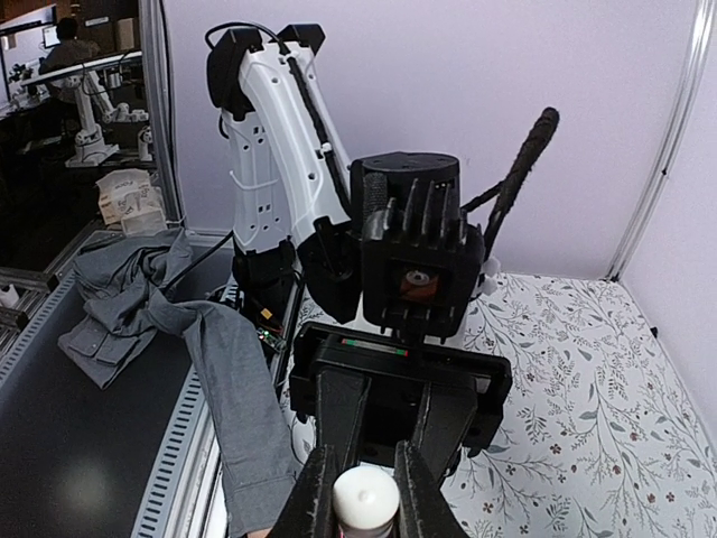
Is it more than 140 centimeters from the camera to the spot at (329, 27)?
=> no
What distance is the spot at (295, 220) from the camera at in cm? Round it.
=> 30 centimeters
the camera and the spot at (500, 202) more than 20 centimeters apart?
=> no
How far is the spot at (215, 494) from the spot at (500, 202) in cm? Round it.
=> 43 centimeters
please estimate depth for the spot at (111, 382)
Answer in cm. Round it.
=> 46 centimeters
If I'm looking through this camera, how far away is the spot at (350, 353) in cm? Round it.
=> 16 centimeters
